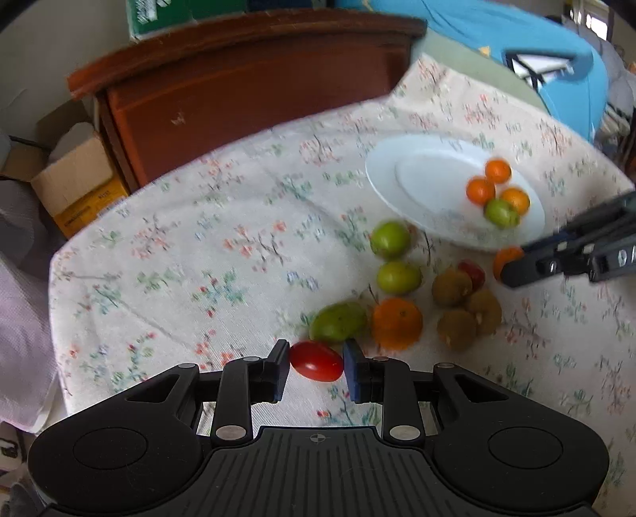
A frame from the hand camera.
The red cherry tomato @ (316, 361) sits 14 cm from the camera.
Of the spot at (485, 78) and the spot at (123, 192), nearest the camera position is the spot at (485, 78).
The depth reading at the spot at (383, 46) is 34 cm.
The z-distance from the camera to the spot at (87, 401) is 15 cm.
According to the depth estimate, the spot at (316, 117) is 37 cm from the camera.
